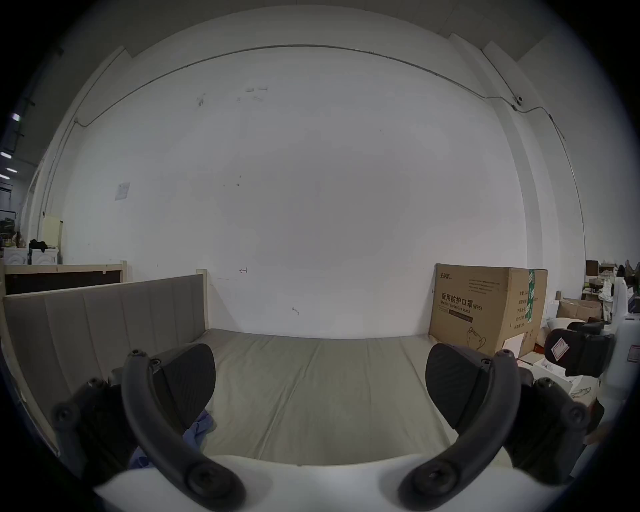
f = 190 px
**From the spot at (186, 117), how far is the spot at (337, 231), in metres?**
about 1.650 metres

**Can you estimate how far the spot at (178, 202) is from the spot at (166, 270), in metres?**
about 0.489 metres

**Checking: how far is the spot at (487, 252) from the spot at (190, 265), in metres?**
about 2.202 metres

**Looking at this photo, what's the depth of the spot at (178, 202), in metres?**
about 1.064 metres

